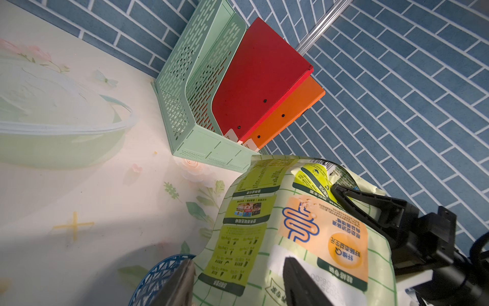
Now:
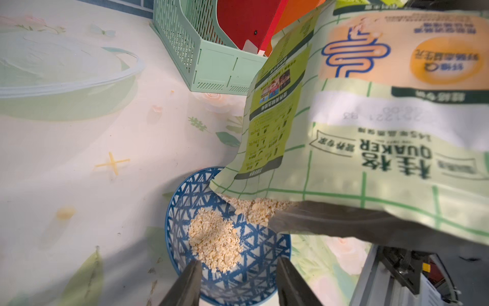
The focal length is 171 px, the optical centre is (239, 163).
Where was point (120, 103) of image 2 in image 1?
[101, 157]
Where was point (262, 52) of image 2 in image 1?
[241, 142]
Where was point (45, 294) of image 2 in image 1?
out of view
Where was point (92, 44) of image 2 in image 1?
[92, 89]
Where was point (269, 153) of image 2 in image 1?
[234, 272]
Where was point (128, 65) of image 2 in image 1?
[121, 118]
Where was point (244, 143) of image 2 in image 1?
[213, 241]
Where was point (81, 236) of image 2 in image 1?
out of view
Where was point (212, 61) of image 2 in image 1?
[199, 138]
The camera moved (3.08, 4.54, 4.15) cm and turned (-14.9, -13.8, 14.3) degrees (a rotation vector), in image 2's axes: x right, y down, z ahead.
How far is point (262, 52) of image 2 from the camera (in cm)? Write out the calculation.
In image 1: (241, 142)
Lens distortion: small, but non-square pixels can throw off triangulation
Depth ~ 37.0 cm
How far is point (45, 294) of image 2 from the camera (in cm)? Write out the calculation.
In image 1: out of view, so can't triangulate
Depth ~ 12.5 cm
